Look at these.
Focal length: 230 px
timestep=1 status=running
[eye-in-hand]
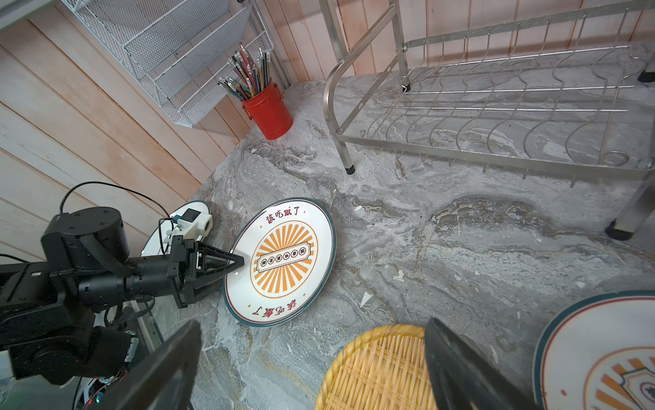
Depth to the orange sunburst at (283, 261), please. ~0.366 meters
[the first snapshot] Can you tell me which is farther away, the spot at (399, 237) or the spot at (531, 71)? the spot at (531, 71)
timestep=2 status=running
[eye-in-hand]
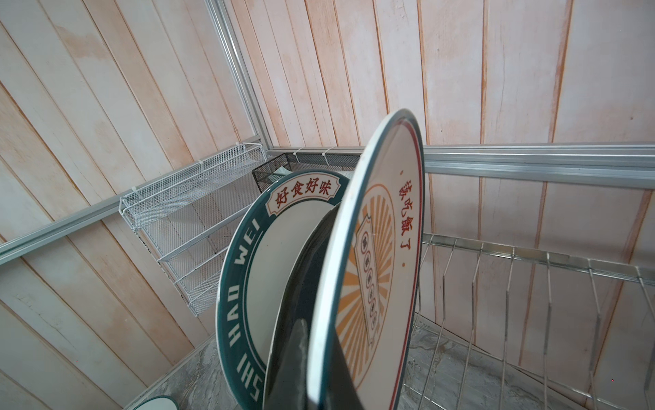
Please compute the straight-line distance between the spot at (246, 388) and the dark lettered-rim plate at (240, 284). ~0.061 meters
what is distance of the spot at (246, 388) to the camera ~0.150 meters
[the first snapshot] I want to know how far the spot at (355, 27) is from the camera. ~0.577 meters
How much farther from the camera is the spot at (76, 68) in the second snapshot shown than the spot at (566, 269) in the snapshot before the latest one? 0.261 meters
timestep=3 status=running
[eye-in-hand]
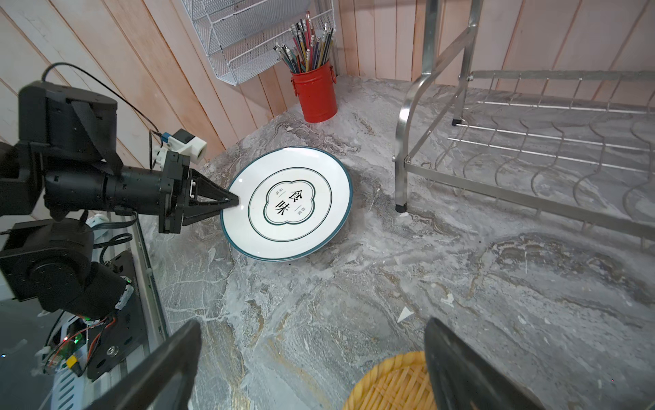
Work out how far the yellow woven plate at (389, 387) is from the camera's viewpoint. ~0.197 meters
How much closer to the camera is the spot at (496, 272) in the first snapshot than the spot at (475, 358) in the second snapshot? 0.194 meters
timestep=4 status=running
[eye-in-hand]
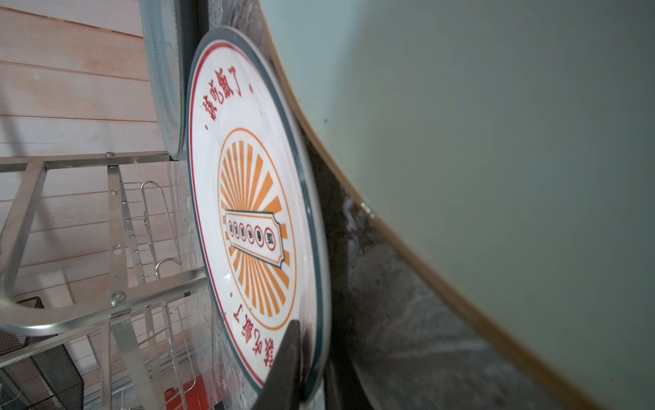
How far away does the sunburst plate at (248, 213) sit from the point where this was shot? ~0.136 meters
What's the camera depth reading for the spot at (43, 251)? ~0.480 meters
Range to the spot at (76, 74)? ~0.385 meters
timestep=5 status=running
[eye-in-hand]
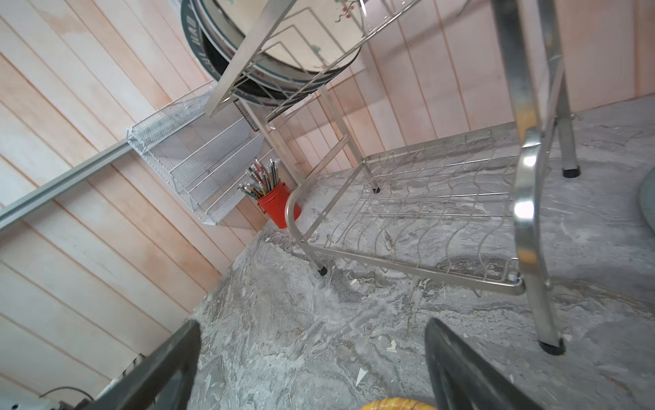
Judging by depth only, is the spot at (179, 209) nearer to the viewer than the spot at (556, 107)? nope
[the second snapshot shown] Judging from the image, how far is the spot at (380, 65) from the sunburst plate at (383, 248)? ~0.344 meters
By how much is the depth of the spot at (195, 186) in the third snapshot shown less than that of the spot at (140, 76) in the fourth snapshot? 0.100 meters
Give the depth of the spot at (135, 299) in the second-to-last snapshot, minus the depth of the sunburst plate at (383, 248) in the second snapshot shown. 0.037 meters
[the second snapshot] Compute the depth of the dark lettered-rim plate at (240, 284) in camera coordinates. ~0.161 meters
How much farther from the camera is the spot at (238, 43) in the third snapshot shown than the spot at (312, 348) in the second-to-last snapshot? 0.438 meters
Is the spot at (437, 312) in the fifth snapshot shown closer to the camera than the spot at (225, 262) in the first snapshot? yep
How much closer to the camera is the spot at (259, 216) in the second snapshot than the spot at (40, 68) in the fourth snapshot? 0.189 meters
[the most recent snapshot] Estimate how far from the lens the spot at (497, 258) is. ~0.282 meters
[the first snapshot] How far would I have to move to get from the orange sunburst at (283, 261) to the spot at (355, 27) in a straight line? ~0.562 meters
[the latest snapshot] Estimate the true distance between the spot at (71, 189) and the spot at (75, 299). ~0.253 meters
